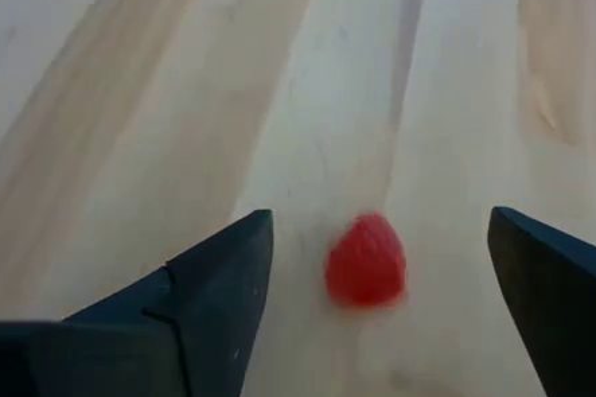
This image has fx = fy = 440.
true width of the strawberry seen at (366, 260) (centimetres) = 2.3
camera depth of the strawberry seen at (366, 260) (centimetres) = 12.5
